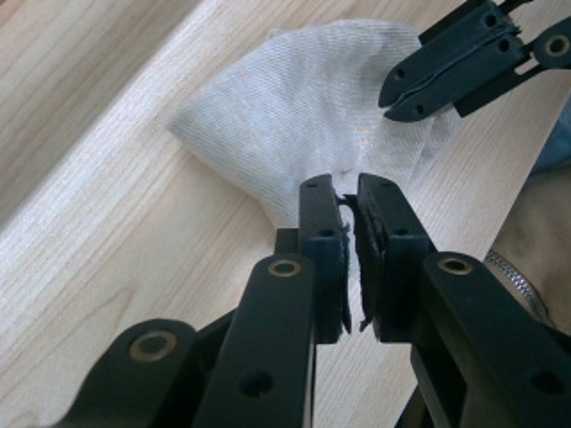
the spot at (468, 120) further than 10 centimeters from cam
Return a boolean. True
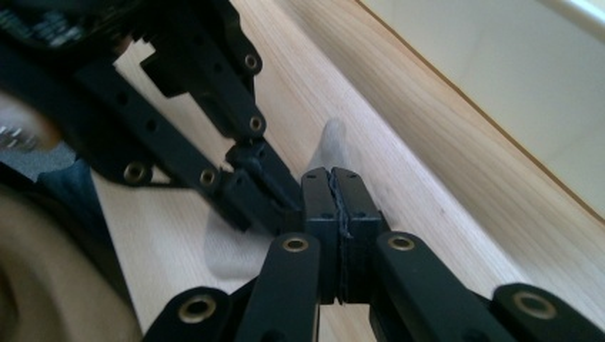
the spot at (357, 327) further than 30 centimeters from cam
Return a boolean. False
